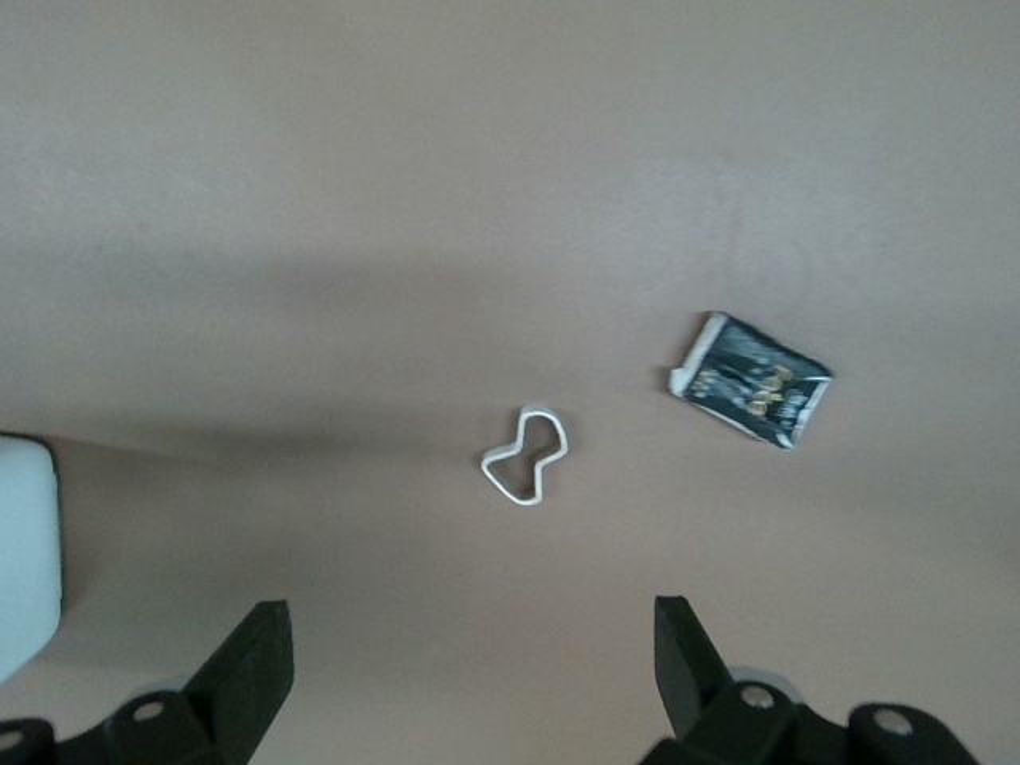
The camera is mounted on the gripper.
the dark printed packet at (749, 383) width: 52mm
longest extent of the dark printed packet at (749, 383): 77mm
the dark printed packet at (749, 383) observed depth: 337mm
the bin at (26, 549) distance from the dark printed packet at (749, 383): 431mm
